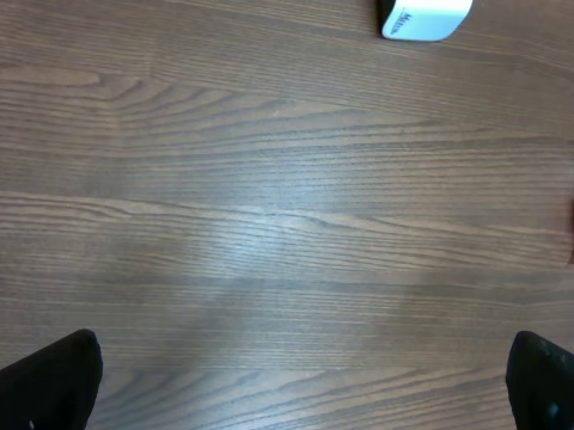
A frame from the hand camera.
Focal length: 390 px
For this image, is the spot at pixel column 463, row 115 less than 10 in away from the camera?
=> No.
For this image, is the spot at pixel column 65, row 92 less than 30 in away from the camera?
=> Yes.
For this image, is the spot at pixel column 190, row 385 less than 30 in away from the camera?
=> Yes.
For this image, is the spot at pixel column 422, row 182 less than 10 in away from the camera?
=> No.
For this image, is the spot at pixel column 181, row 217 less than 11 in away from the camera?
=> No.
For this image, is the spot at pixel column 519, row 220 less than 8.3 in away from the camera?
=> No.
